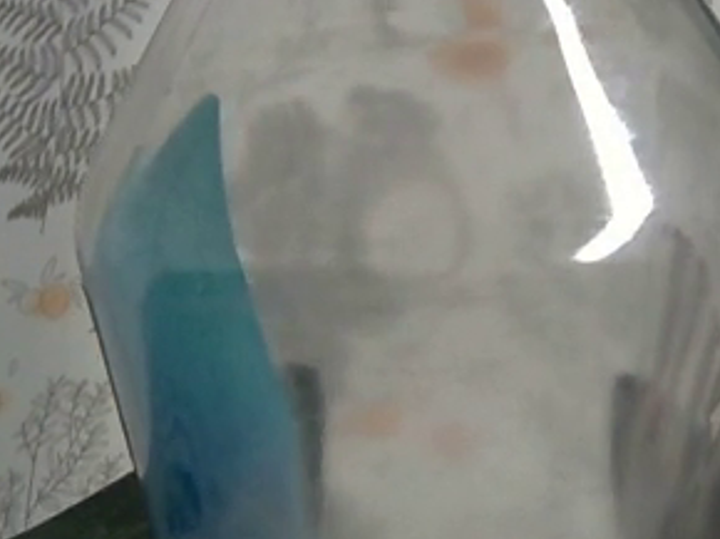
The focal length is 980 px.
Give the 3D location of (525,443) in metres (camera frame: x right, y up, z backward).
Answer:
(0.011, -0.012, -0.066)

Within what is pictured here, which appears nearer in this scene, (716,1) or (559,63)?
(559,63)

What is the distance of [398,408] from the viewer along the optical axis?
6.5 cm

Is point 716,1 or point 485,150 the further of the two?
point 716,1

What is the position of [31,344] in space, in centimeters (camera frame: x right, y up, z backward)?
(-12.1, -2.8, -37.4)

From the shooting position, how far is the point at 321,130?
6.5 cm

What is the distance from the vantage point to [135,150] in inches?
2.93

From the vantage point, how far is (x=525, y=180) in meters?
0.06

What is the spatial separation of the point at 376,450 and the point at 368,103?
0.077ft

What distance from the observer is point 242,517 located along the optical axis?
7.2cm

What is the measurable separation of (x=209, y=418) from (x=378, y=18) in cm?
3.0

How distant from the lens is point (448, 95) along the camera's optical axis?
0.210ft

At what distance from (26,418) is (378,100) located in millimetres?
331

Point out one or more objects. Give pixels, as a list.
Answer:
- clear bottle (443, 289)

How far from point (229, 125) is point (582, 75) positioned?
0.080 ft

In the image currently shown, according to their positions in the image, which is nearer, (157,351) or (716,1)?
(157,351)

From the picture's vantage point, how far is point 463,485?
66mm

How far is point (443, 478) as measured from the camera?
0.07 metres
